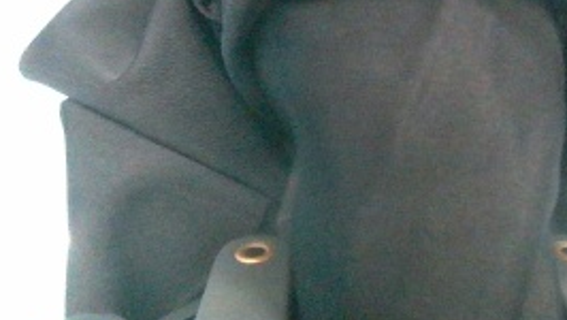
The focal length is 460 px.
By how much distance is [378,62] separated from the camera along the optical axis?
2.46 inches

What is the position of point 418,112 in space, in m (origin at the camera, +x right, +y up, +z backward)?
(0.018, 0.006, -0.059)

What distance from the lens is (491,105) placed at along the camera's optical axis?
5.9 cm

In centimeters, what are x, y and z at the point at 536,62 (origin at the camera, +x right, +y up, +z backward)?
(3.6, 1.4, -6.2)

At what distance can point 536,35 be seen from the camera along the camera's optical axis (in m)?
0.062

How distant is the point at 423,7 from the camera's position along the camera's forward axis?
0.201ft

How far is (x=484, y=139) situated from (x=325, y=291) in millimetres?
30

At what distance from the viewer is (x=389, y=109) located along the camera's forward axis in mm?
61

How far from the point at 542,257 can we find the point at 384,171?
0.093ft

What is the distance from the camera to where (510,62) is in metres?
0.060

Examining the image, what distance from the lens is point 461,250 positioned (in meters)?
0.058

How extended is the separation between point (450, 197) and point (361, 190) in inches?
0.47

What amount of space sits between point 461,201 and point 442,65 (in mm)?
18

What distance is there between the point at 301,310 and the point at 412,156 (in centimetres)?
2.8

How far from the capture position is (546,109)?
0.062m

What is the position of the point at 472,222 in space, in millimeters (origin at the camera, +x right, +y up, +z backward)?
(25, -8, -58)

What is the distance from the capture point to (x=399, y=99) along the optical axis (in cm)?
6.0
